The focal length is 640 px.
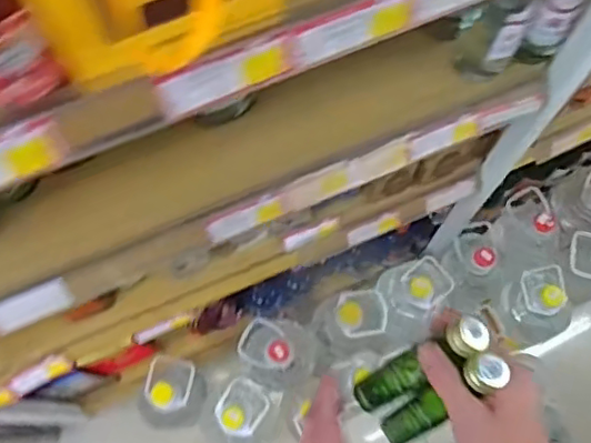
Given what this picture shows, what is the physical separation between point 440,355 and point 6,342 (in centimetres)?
69.3

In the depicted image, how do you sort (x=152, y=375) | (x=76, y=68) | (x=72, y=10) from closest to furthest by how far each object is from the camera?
1. (x=72, y=10)
2. (x=76, y=68)
3. (x=152, y=375)

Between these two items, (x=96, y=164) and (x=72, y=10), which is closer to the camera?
(x=72, y=10)

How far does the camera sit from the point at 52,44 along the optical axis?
363mm

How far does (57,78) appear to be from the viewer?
0.391 meters

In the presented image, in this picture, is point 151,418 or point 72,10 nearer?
point 72,10

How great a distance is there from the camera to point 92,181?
70.7cm

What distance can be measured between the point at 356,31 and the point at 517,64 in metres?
0.360

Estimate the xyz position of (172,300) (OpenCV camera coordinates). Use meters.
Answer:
(-0.194, 0.124, 1.020)

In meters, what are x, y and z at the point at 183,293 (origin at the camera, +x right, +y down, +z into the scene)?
(-0.177, 0.114, 1.019)

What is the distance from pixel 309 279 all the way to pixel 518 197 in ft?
1.628

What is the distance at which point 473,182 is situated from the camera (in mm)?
1030

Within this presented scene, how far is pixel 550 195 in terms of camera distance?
4.925 feet

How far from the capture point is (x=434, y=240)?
1.413 m

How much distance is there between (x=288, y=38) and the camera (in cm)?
42.6

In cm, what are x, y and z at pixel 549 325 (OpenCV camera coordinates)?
(53.0, 21.8, 135.0)

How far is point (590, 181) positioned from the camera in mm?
1453

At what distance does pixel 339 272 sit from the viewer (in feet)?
5.016

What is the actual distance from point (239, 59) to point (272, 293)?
1012mm

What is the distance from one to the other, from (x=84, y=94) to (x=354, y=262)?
115.5 centimetres

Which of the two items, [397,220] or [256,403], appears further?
[256,403]

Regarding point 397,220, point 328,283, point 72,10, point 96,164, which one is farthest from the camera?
point 328,283

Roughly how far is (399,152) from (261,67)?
0.325 metres
